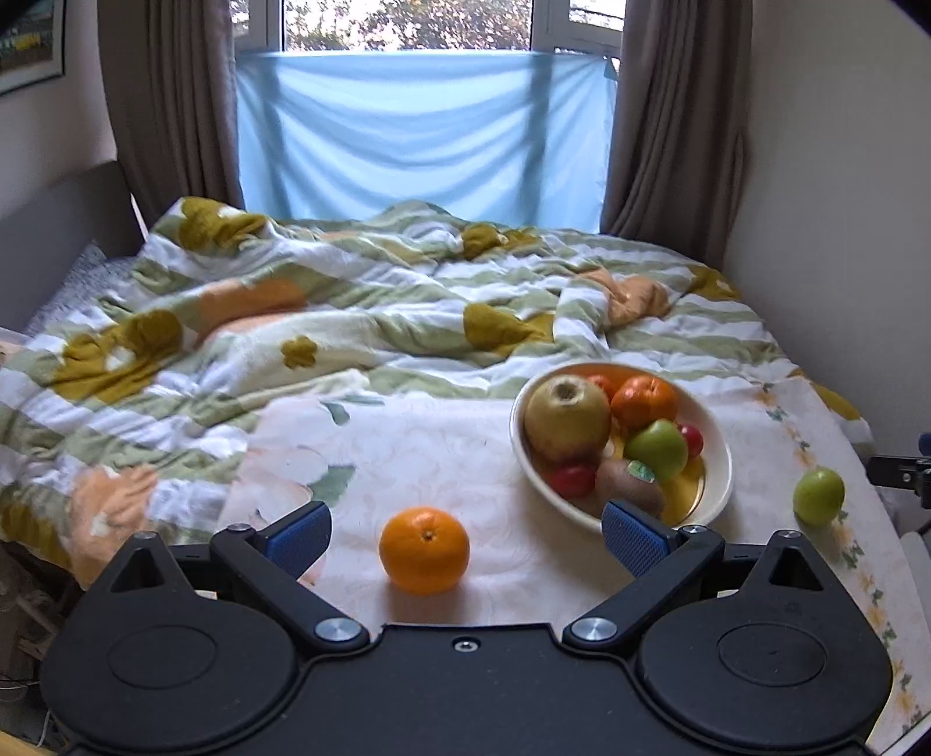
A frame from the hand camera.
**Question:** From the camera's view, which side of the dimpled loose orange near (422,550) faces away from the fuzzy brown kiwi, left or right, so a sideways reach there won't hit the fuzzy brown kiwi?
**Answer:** Left.

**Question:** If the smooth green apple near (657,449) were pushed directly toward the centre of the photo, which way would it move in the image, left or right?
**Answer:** Left.

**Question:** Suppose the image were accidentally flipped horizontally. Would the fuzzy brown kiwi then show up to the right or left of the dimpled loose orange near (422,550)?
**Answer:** Left.

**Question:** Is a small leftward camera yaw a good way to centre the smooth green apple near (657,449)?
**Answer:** No.

